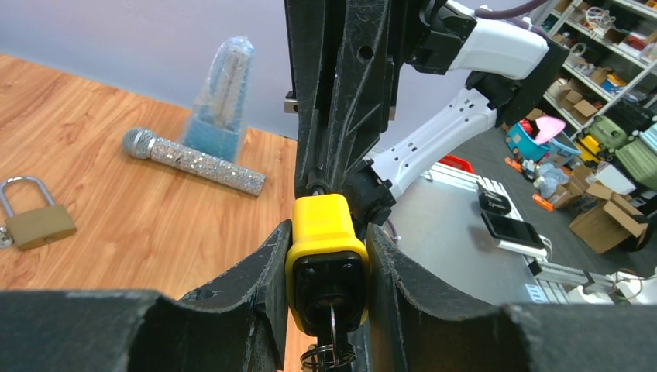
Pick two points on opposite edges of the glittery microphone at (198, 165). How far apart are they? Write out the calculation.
Real span ≈ 22.8 cm
Endpoints: (124, 136), (261, 190)
Apparent span = √((261 - 124)² + (190 - 136)²) = 147 px
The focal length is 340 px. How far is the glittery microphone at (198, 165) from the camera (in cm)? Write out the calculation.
Distance from the camera = focal length · real span / apparent span = 340 · 22.8 / 147 = 52.7 cm
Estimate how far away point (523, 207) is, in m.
2.738
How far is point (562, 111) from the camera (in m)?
3.775
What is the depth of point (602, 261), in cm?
261.0
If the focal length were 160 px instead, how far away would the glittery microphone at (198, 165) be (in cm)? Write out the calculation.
Distance from the camera = focal length · real span / apparent span = 160 · 22.8 / 147 = 24.8 cm
